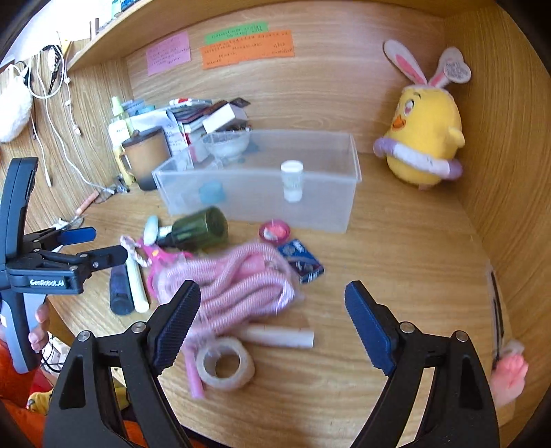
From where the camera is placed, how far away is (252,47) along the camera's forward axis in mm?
321

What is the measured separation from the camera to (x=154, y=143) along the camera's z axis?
0.33 metres

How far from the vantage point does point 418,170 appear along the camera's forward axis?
23.9 centimetres

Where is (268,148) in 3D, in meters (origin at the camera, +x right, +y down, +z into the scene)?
(-0.006, -0.139, 0.351)

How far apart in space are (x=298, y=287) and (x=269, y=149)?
257 mm

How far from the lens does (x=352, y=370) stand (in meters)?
0.13

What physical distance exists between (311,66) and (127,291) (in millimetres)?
471

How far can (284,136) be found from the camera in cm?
32.8

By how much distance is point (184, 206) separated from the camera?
28.5 cm

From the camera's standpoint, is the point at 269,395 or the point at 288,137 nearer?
the point at 269,395

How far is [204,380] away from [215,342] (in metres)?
0.03

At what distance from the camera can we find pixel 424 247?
0.20 meters

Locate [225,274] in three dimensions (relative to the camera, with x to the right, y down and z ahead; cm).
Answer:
(-3.8, 3.8, 17.0)

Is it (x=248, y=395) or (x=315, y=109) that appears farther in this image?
(x=315, y=109)

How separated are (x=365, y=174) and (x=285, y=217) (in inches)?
7.79

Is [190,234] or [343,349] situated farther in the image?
[190,234]

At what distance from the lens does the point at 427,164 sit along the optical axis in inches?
8.62
